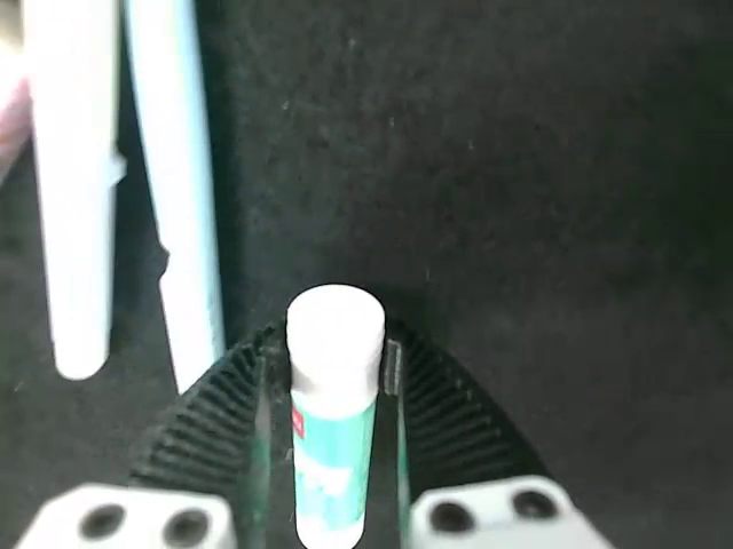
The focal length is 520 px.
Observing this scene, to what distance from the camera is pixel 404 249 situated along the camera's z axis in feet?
0.383

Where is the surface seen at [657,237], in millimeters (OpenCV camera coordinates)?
(62, -6, 108)

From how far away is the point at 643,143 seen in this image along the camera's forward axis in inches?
3.87

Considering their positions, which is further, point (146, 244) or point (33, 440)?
point (33, 440)

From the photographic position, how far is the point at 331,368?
0.370 feet

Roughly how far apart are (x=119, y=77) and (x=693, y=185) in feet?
0.379

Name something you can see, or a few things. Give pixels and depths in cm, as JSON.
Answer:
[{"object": "long white pen", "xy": [72, 195], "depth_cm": 11.2}, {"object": "pale blue pen", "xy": [178, 195], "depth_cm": 11.3}]

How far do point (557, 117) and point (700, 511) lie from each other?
0.132m

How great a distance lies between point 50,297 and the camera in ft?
0.429

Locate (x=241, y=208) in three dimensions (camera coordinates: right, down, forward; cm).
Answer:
(-2.6, -1.3, 11.6)

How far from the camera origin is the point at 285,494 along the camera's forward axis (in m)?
0.173

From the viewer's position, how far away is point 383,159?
4.16 inches

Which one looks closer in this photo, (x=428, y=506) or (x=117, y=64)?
(x=428, y=506)

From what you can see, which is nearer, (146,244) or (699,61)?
(699,61)

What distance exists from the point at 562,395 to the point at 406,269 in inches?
2.18

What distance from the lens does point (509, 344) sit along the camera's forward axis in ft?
0.421

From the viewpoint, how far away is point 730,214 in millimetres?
104

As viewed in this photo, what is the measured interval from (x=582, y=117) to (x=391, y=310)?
0.059 metres
